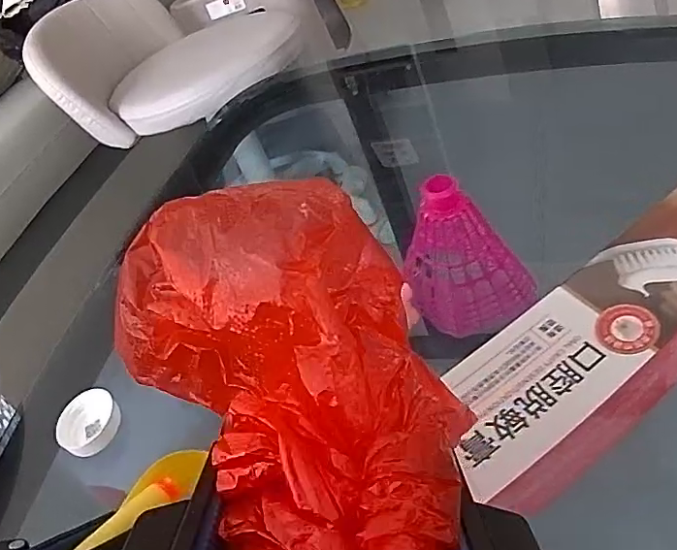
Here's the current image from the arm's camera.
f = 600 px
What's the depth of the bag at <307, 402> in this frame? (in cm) 9.5
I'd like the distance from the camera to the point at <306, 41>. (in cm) 84.2
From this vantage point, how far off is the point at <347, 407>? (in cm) 9.4
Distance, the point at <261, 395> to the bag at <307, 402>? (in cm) 0.9
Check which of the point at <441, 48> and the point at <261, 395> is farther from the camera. point at <441, 48>
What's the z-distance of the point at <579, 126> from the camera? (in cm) 39.2
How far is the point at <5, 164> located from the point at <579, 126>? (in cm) 80.0
